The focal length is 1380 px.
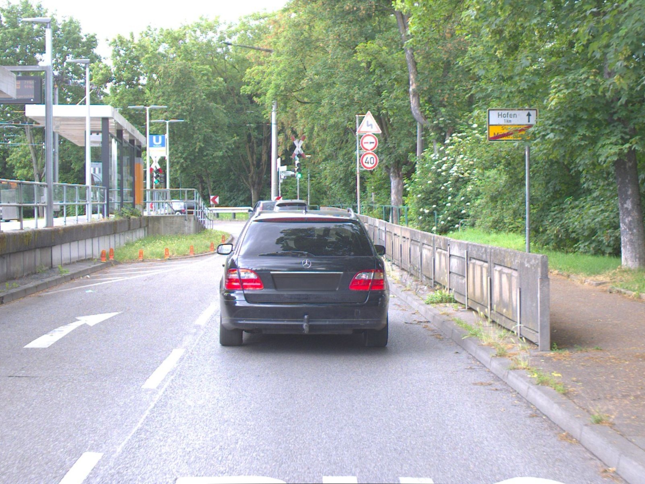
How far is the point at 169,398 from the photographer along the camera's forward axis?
36.1ft

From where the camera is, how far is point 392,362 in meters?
13.8

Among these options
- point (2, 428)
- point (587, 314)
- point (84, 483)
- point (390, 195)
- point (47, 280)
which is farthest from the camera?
point (390, 195)

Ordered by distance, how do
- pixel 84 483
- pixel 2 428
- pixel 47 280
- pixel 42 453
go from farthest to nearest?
pixel 47 280, pixel 2 428, pixel 42 453, pixel 84 483

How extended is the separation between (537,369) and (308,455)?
385 cm

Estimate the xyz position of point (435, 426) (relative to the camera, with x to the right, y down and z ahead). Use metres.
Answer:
(0.81, 1.32, 9.95)

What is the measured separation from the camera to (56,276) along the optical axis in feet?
83.2

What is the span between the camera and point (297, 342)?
44.6 feet

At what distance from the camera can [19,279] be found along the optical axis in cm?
2335

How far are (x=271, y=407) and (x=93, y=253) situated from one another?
21601mm

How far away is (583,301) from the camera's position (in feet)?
63.9

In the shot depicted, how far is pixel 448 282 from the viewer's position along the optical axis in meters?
22.7

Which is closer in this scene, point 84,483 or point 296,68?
point 84,483

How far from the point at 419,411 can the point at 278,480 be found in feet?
9.59

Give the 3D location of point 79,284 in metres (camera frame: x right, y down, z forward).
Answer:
(-4.52, 0.79, 25.63)

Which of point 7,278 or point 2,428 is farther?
point 7,278

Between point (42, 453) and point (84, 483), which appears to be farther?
point (42, 453)

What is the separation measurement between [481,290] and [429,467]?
10277 mm

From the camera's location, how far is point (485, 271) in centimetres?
1776

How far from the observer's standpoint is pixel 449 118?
46731 mm

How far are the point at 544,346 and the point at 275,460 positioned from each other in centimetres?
562

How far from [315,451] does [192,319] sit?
961cm

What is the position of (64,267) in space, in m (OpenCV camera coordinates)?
(-5.20, 0.50, 27.83)
